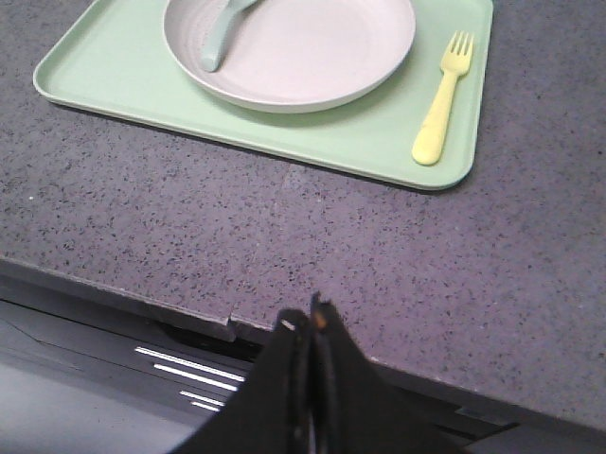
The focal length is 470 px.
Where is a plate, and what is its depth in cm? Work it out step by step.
Pixel: (301, 56)
Endpoints: (174, 56), (404, 56)
Span in pixels = 404 - 174 = 230 px
True span ~ 19.5 cm
Distance from the camera = focal length * true span / span in pixels = 470 * 19.5 / 230 = 39.8 cm
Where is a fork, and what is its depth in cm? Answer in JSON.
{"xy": [428, 144], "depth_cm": 36.7}
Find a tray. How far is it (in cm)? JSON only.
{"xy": [110, 66], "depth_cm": 42.4}
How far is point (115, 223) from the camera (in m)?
0.338
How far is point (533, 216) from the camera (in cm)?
34.4
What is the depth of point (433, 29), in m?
0.452
